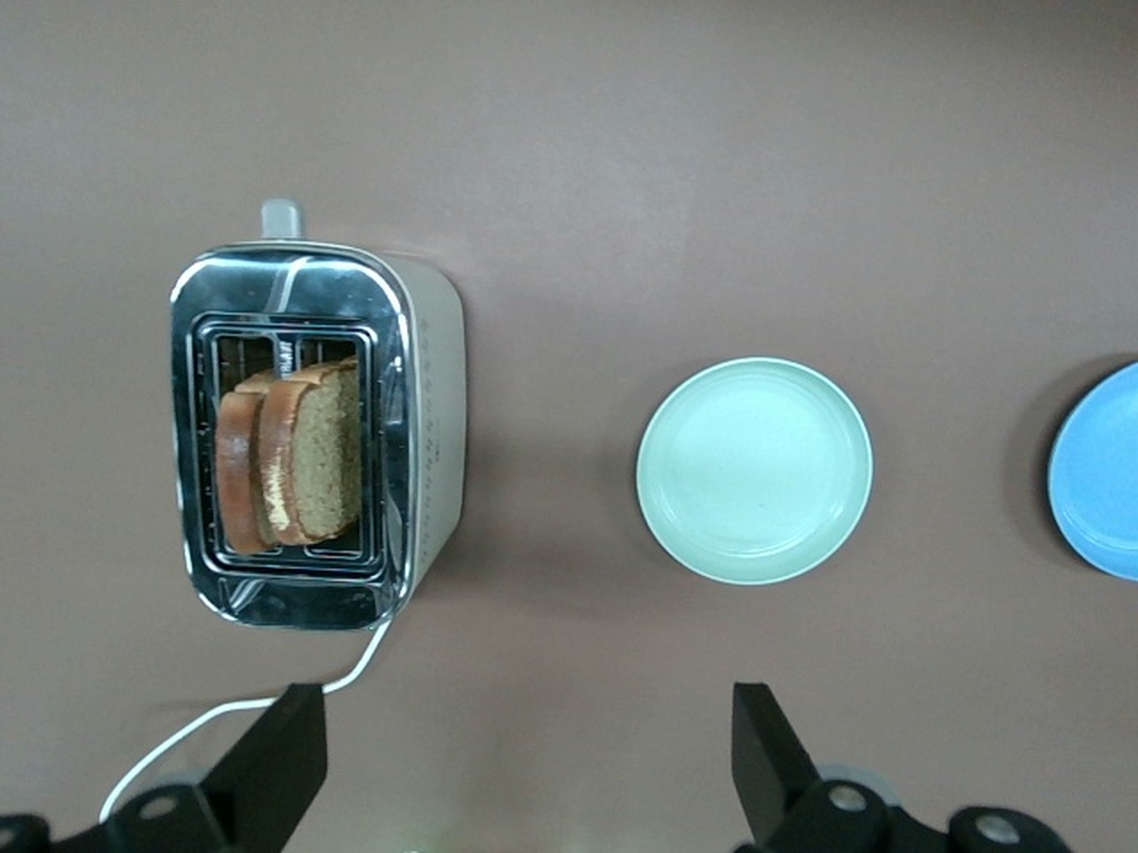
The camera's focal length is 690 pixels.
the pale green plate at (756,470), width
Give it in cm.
20.1 cm
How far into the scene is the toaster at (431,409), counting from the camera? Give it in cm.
46.1 cm
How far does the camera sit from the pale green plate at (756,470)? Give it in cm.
59.9 cm
